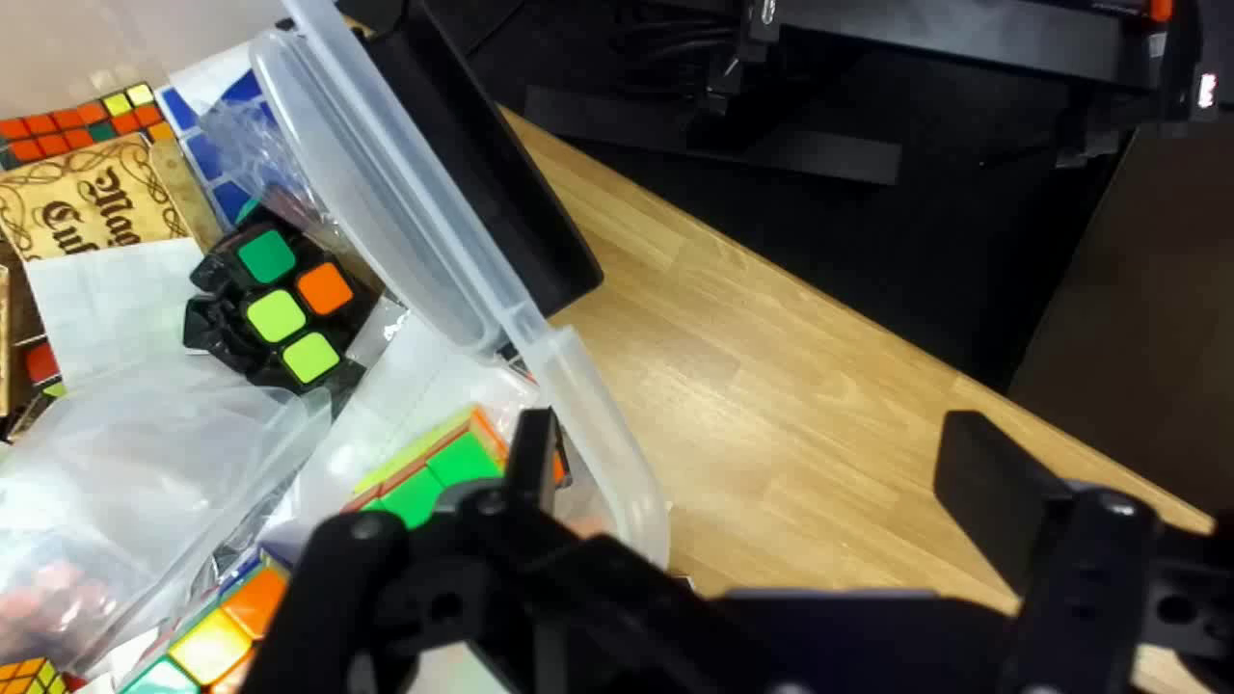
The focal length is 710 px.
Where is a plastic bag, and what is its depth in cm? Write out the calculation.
Position in the image: (151, 456)
Opposite edges: (38, 420), (202, 561)
Span in the image = √((202 − 38)² + (561 − 420)²) = 216 px
True span ≈ 8.2 cm
Distance from the camera = focal length × true span / span in the image = 710 × 8.2 / 216 = 27.0 cm
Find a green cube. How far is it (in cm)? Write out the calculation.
Position in the image: (465, 464)
Opposite edges: (442, 484), (486, 452)
Span in the image = √((486 − 442)² + (484 − 452)²) = 54 px
True span ≈ 1.8 cm
Distance from the camera = focal length × true span / span in the image = 710 × 1.8 / 54 = 23.7 cm
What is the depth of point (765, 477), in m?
0.496
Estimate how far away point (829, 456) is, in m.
0.497
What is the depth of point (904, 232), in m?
1.243
